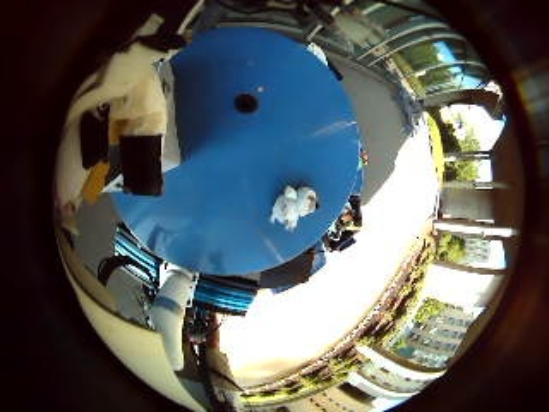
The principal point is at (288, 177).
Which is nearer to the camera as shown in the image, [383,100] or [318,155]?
[318,155]

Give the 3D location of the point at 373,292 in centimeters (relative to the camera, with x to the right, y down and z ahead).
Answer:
(225.7, 269.6, 240.8)

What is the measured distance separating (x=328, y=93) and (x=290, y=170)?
0.419 m

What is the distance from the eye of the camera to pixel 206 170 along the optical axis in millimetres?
313

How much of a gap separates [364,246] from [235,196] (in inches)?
96.28

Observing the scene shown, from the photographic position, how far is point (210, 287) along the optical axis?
0.343 m

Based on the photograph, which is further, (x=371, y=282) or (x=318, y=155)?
(x=371, y=282)

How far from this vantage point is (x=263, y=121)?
14.67 inches

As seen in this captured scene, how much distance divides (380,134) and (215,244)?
300.7 centimetres

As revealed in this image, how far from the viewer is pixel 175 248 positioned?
0.274m

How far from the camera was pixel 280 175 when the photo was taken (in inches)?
15.83

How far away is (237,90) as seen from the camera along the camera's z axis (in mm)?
331

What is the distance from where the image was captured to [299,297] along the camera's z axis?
139.5 cm

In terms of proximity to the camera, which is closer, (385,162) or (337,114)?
(337,114)

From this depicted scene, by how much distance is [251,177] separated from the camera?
1.197 ft

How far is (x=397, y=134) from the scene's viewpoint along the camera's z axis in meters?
2.588

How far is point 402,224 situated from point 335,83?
413.3 centimetres

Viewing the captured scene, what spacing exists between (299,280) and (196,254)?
710mm

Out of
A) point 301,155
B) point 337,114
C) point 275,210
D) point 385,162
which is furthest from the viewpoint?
point 385,162

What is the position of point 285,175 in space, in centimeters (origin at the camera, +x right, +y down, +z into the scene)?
(-0.7, -4.6, 41.0)

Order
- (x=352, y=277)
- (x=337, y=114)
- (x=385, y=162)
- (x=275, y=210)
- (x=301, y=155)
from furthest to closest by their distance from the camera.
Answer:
(x=385, y=162)
(x=352, y=277)
(x=337, y=114)
(x=301, y=155)
(x=275, y=210)

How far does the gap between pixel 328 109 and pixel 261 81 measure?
293 mm

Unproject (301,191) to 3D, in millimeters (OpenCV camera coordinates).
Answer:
(38, 3, 365)
